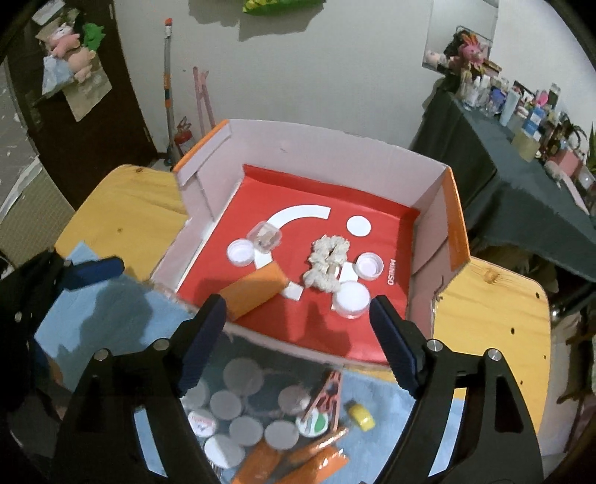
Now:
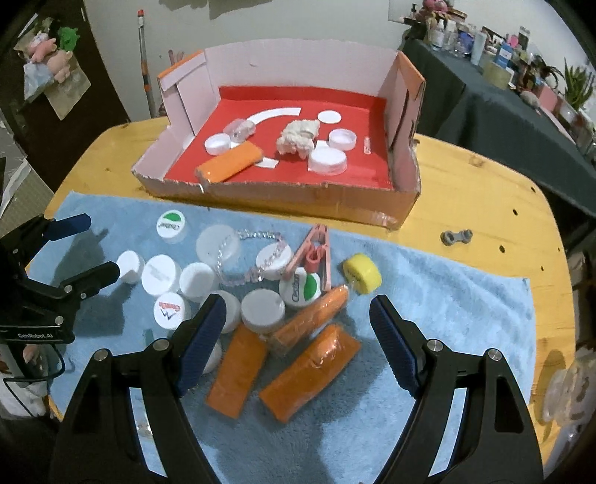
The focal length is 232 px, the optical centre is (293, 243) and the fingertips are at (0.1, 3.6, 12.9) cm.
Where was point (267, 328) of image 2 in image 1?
[283, 448]
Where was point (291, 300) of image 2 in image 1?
[304, 431]
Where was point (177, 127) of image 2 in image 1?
[196, 219]
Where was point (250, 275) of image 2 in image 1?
[274, 414]
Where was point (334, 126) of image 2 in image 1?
[362, 242]
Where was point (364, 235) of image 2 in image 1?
[371, 376]
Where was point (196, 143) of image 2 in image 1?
[216, 236]
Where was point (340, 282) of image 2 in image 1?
[344, 417]
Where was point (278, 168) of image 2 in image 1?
[302, 301]
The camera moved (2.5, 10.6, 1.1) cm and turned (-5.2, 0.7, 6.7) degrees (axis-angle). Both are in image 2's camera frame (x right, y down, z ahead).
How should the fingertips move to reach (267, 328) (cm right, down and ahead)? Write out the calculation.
In image 1: (283, 448)
Lens distortion: too large to triangulate
Depth ~ 14.1 cm
Right of the camera ~ -1.7 cm
Down from the camera ~ 5.4 cm
Offset = (right, down, depth) - fingertips = (-1.7, 5.4, 14.1) - (0.1, 3.6, 12.9) = (-1.8, 1.8, 1.2) cm
Is that point where the fingertips would close? no
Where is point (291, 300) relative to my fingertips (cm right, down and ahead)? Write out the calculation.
In image 1: (304, 431)
Lens distortion: too large to triangulate
Depth ~ 15.4 cm
Right of the camera = (x - centre x) * depth / focal length = (291 - 293) * 15.4 / 232 = -0.1 cm
Down from the camera = (y - centre y) * depth / focal length = (300 - 243) * 15.4 / 232 = 3.8 cm
Offset = (right, down, depth) - fingertips = (-0.1, 3.8, 15.4) - (0.1, 3.6, 12.9) = (-0.2, 0.2, 2.5) cm
Is that point where the fingertips would close? no
